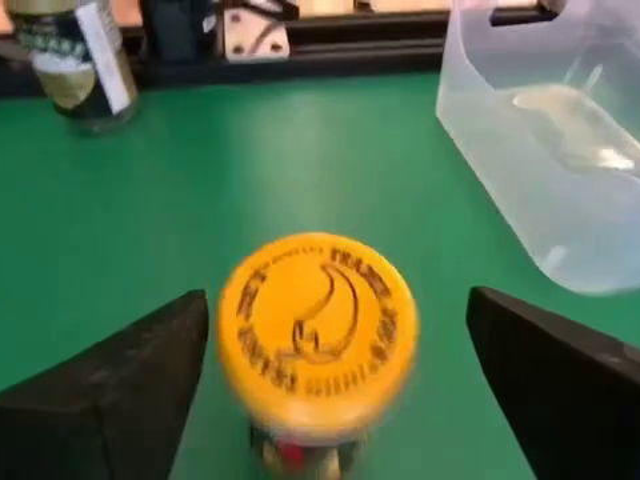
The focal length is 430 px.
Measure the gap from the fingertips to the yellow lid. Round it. 1 cm
